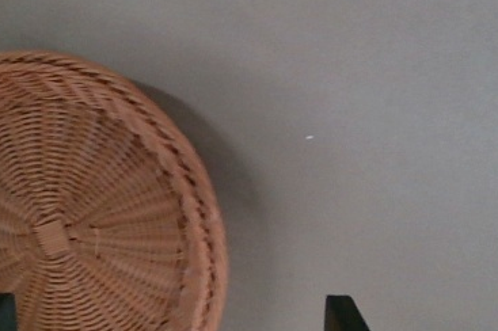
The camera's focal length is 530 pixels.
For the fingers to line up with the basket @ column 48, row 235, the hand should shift 119 millimetres left.
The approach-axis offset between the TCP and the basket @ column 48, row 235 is 250 millimetres.
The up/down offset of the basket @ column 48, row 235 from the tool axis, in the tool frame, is 72 millimetres down.
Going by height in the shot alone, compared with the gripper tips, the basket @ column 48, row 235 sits higher.
